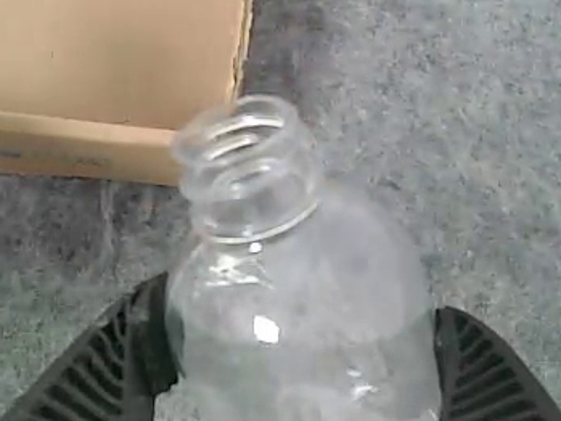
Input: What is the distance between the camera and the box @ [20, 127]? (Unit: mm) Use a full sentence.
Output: From the look of it, the box @ [20, 127] is 184 mm from the camera.
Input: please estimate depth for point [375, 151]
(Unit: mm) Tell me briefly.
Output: Point [375, 151] sits 244 mm from the camera.
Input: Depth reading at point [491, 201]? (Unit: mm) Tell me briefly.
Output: Point [491, 201] is at a depth of 240 mm.
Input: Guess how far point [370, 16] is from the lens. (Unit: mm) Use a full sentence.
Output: Seen from the camera, point [370, 16] lies at a depth of 256 mm.
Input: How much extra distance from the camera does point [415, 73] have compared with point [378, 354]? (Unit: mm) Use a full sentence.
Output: Compared with point [378, 354], point [415, 73] is farther from the lens by 131 mm.
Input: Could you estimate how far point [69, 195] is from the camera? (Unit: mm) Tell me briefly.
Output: The photo places point [69, 195] at a depth of 238 mm.
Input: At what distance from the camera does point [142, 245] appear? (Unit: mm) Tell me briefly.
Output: The camera depth at point [142, 245] is 235 mm.
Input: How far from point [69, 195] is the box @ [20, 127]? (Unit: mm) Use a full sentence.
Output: A straight line from the box @ [20, 127] to point [69, 195] would be 57 mm long.
